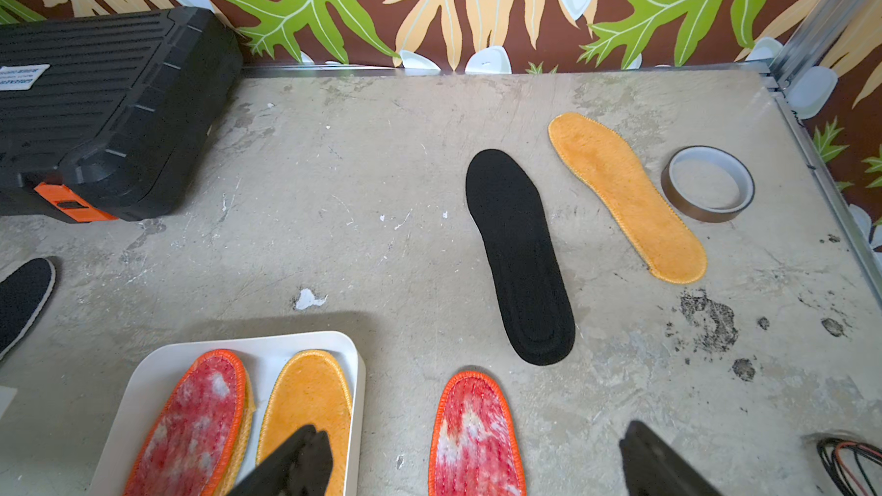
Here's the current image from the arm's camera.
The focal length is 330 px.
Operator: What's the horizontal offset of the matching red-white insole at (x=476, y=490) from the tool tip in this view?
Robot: 5mm right or so.
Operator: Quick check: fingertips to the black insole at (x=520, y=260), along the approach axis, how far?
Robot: Still 232mm.
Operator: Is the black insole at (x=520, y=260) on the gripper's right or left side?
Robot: Should be right.
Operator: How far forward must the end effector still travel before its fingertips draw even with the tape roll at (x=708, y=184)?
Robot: Estimated 300mm.
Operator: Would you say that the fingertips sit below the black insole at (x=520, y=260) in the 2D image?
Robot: Yes.
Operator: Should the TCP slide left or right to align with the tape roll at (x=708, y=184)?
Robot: That's right.
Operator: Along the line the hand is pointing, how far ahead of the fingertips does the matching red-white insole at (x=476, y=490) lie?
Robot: Around 87mm to go.
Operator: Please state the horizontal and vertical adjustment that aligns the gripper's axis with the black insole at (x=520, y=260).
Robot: Go 50mm right and 66mm down.
